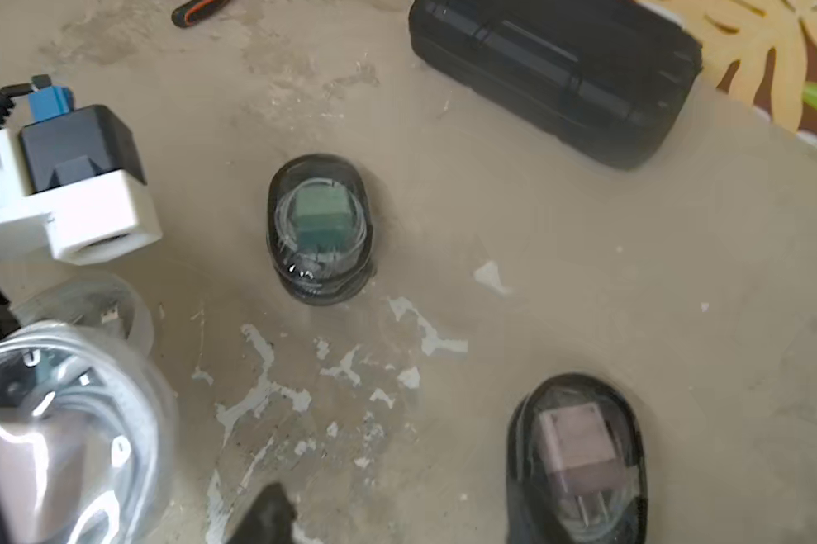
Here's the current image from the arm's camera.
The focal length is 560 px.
Would the teal plug at column 317, row 226 go between two walls 0.022 m apart? Answer yes or no.
Answer:
No
Which is at a greater distance from the camera, the teal plug at column 317, row 226 or the pink plug at column 579, row 466? Tell me briefly.
Answer:
The teal plug, I'd say.
